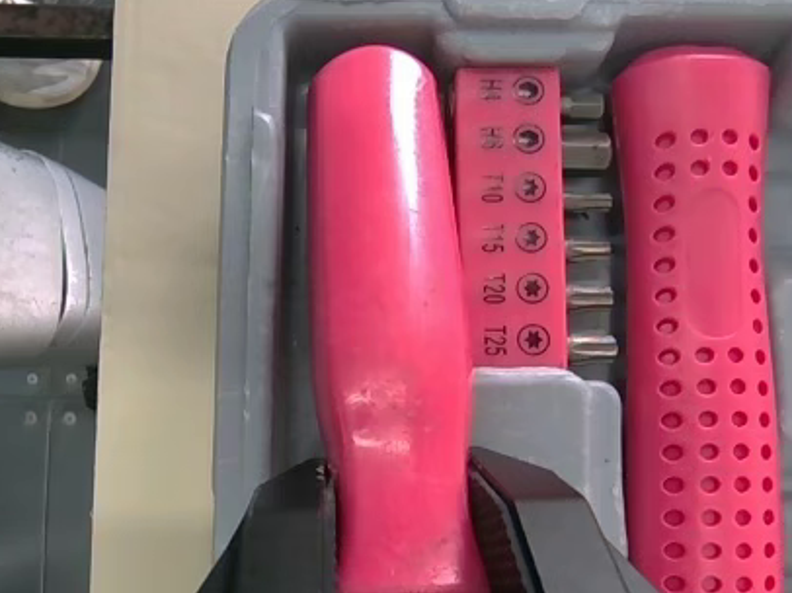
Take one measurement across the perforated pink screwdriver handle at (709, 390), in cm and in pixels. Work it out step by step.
Real size ≈ 2.1 cm
Endpoints: (626, 393), (774, 389)
Size in the image = sqrt((774 - 626)^2 + (393 - 389)^2) = 148 px
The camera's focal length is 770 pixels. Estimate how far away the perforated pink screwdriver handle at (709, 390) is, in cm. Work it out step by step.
Depth = focal length * real size / size in the image = 770 * 2.1 / 148 = 10.9 cm
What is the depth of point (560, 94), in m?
0.122
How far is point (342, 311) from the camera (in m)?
0.097
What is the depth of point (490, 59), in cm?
11.7
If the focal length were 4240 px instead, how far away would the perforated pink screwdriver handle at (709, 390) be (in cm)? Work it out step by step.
Depth = focal length * real size / size in the image = 4240 * 2.1 / 148 = 60.2 cm
